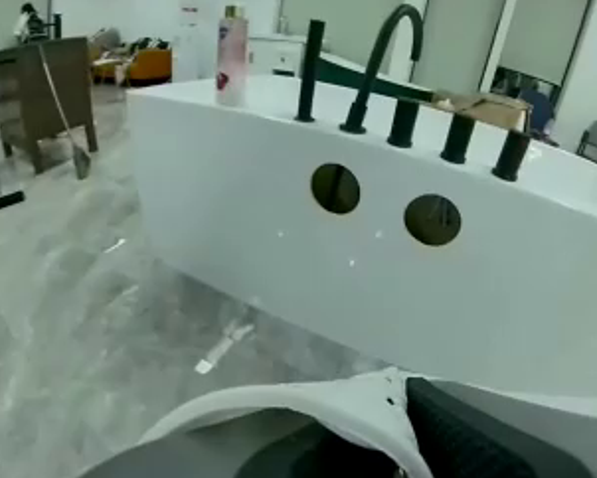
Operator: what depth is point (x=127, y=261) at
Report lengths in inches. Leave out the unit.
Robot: 43.1
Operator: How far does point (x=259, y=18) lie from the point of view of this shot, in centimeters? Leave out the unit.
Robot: 338.3
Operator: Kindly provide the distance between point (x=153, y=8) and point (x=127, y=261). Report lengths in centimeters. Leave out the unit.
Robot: 497.8
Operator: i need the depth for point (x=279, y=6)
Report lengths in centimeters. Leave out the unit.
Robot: 323.5
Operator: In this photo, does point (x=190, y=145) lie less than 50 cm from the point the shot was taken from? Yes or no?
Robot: No
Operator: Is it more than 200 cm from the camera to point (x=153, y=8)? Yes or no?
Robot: Yes
